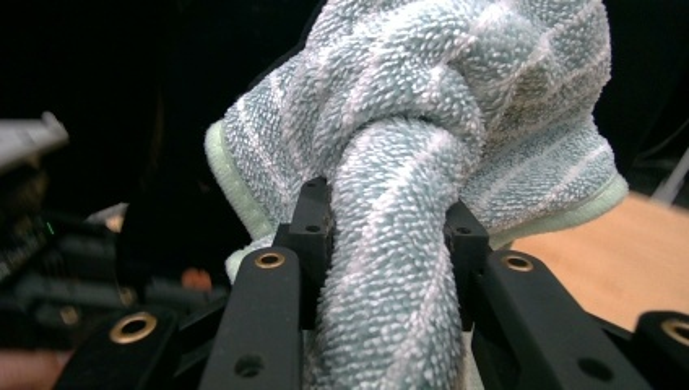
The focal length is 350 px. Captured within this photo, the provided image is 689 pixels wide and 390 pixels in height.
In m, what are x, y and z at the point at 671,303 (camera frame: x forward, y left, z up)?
(0.295, -0.276, -0.091)

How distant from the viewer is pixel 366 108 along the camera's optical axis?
0.284 feet

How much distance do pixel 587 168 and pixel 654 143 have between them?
5.857 feet

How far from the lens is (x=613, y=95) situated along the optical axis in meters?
1.381

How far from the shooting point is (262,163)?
0.366ft

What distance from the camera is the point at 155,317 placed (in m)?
0.060

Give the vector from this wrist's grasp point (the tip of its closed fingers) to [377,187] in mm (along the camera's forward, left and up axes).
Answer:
(-32, 1, 8)

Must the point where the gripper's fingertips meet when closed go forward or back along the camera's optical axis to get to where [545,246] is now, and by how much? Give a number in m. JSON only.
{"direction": "forward", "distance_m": 0.241}

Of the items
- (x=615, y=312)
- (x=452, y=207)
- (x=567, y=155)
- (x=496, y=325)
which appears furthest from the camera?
(x=615, y=312)

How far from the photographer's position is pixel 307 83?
0.306 ft

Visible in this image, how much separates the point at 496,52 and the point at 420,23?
20 millimetres

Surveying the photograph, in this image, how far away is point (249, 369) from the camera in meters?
0.049

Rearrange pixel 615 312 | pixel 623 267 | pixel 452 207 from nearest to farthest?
pixel 452 207 < pixel 615 312 < pixel 623 267

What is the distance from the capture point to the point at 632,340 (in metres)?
0.061

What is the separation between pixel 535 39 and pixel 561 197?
0.159ft

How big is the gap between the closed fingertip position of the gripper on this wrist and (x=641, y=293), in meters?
0.324

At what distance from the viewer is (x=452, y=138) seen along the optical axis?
8.8 centimetres

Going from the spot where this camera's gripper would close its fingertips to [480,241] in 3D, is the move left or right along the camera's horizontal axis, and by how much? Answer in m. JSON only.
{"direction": "right", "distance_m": 0.021}

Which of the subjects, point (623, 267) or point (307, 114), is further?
point (623, 267)

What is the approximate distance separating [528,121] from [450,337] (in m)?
0.065

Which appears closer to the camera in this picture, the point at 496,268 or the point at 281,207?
the point at 496,268

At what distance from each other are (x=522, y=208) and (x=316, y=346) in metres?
0.077

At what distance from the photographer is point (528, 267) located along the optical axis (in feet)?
0.232

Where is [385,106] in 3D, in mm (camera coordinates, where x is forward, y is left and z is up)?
(86, -10, 21)

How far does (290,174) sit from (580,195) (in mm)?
90

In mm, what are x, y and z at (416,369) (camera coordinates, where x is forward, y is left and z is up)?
(64, -13, -32)

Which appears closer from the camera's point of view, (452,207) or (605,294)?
(452,207)
